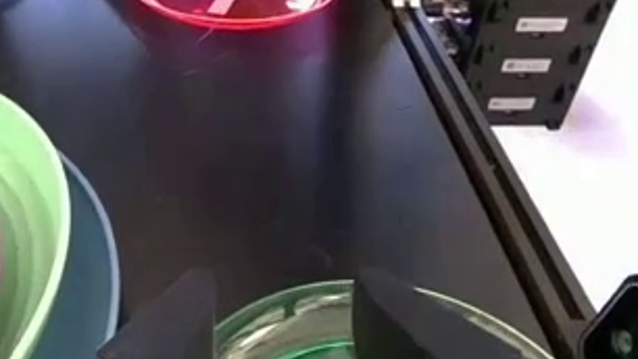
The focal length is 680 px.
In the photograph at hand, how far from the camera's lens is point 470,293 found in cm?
30.0

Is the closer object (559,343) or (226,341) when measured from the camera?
(226,341)

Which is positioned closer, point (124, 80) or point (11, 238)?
point (11, 238)

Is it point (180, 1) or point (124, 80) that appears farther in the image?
point (180, 1)

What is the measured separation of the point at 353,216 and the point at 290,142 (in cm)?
6.0

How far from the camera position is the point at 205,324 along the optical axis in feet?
0.274

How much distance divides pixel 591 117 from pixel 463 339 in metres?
1.884

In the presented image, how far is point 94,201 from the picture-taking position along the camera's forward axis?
266mm

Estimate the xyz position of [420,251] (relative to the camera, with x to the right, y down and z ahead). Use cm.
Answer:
(4.4, 3.2, 31.4)

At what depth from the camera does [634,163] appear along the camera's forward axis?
5.594ft

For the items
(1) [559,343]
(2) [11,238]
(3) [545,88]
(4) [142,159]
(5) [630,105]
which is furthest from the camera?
(5) [630,105]

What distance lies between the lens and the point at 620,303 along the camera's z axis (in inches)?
9.73

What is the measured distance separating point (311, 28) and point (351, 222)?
18.5 centimetres

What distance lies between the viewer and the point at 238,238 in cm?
30.5

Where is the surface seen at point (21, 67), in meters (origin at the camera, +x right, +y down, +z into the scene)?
(-0.180, -0.068, 0.386)

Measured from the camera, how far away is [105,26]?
433mm

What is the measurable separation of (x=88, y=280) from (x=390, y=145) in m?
0.189

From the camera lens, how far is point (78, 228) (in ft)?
0.845

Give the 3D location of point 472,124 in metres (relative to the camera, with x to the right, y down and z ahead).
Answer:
(0.085, -0.032, 0.401)

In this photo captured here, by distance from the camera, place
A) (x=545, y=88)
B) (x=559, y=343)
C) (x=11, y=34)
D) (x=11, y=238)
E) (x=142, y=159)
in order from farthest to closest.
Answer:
(x=545, y=88), (x=11, y=34), (x=142, y=159), (x=559, y=343), (x=11, y=238)

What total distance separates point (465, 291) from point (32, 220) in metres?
0.182

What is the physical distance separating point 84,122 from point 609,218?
1408 mm

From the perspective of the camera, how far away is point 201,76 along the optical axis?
40.1cm
